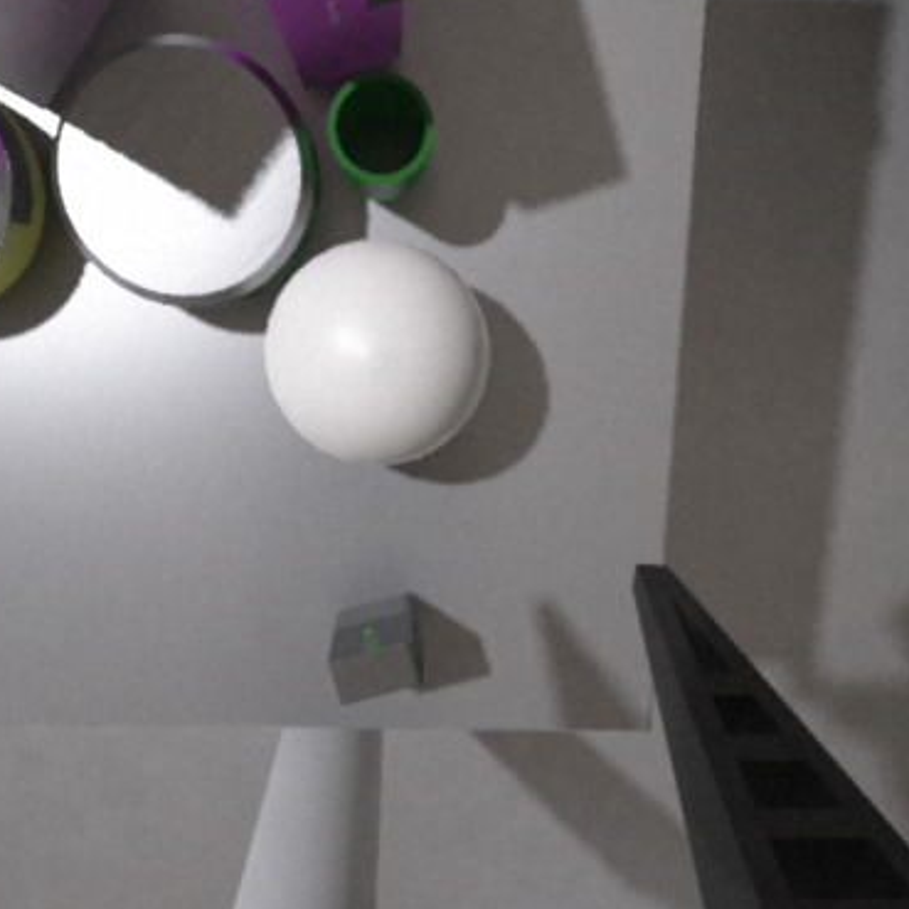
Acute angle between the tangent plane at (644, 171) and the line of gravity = 90°
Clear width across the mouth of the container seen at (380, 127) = 3 cm
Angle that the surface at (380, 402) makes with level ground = 21°
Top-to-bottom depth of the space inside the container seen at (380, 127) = 5 cm
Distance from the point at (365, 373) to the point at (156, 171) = 10 cm
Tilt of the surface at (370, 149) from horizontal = 0°
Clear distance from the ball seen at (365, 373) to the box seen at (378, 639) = 6 cm
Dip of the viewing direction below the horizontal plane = 80°
